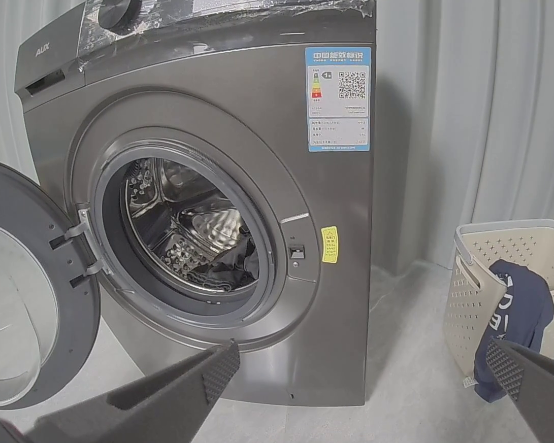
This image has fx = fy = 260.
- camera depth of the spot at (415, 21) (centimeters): 53.3
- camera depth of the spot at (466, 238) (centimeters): 55.1
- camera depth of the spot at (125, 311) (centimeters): 52.3
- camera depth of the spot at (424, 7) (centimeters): 51.4
